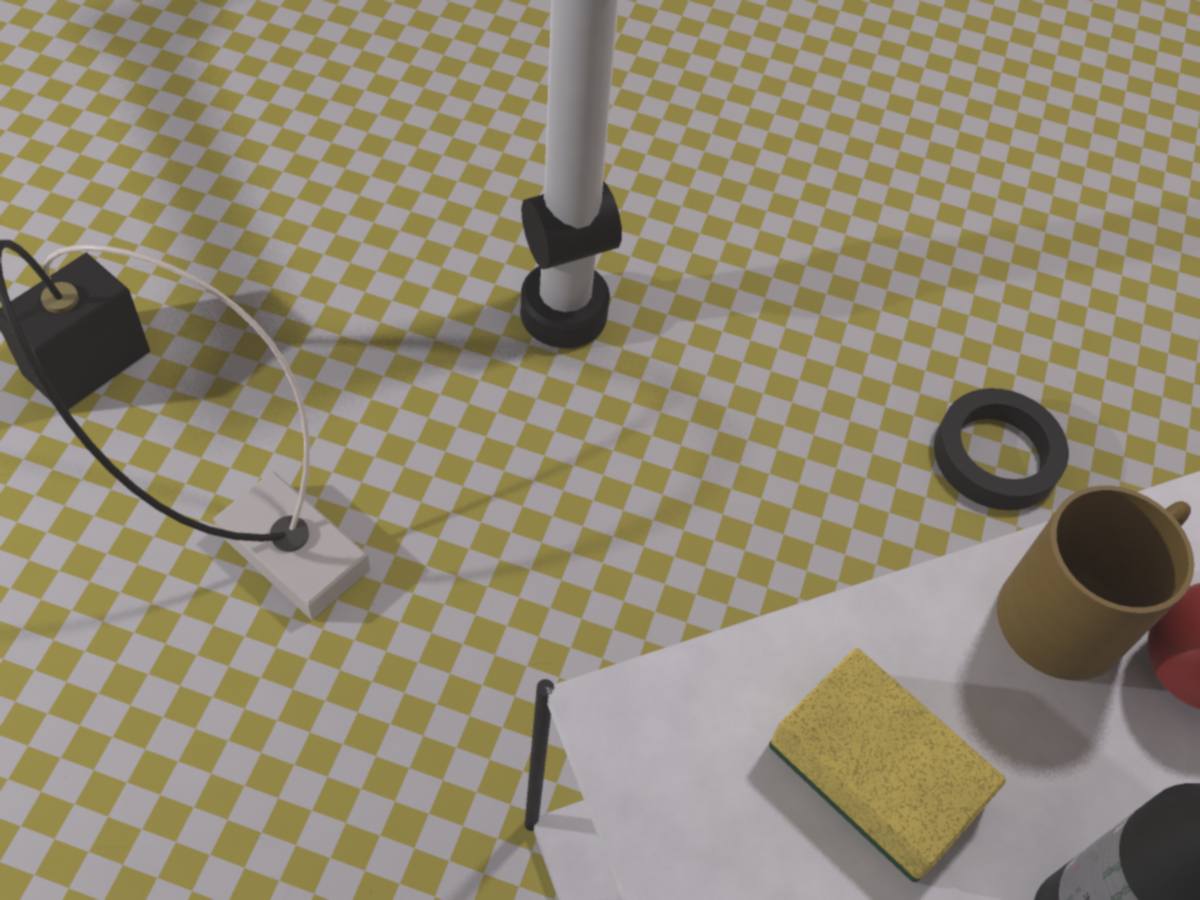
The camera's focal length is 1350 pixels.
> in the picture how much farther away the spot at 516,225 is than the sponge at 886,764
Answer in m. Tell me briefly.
It's 0.557m farther away.
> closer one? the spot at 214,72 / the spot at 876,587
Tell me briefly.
the spot at 876,587
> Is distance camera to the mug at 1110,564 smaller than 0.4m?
Nope.
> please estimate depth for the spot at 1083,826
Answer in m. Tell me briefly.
Looks like 0.734m.
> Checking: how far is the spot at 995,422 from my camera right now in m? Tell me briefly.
The depth is 1.186m.
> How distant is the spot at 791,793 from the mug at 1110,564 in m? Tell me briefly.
About 0.238m, straight-line.
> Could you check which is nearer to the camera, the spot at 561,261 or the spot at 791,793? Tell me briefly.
Closer: the spot at 791,793
